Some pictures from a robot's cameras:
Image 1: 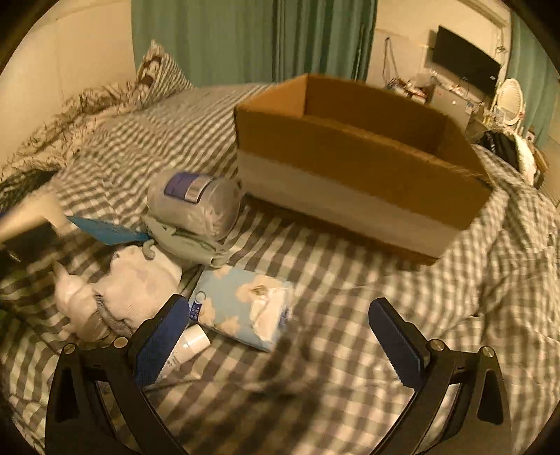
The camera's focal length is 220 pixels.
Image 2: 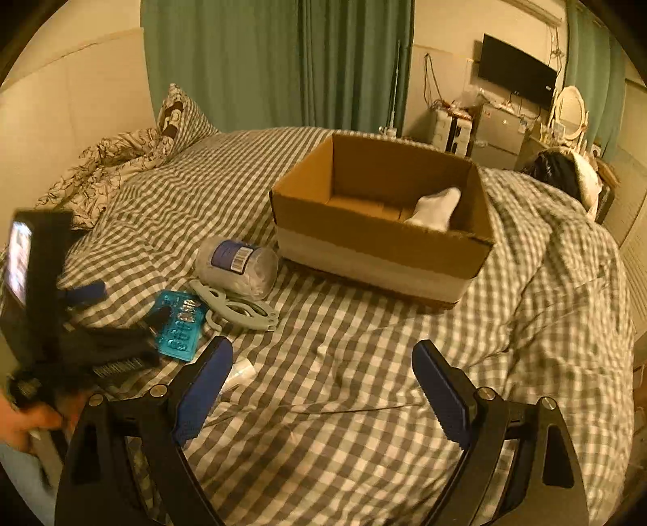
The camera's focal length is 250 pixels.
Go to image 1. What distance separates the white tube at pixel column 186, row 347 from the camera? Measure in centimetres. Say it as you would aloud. Thirteen centimetres.
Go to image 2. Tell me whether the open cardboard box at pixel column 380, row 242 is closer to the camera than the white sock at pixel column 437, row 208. Yes.
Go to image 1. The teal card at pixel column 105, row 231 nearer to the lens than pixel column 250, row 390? No.
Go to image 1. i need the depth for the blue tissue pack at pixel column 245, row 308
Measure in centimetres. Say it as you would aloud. Fourteen centimetres.
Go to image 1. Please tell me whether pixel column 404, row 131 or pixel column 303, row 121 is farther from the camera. Pixel column 404, row 131.
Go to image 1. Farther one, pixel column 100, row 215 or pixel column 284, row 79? Pixel column 284, row 79.
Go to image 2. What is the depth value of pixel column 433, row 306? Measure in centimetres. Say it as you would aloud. Twenty-six centimetres.
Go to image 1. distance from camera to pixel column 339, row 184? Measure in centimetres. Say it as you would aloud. Fifteen centimetres.
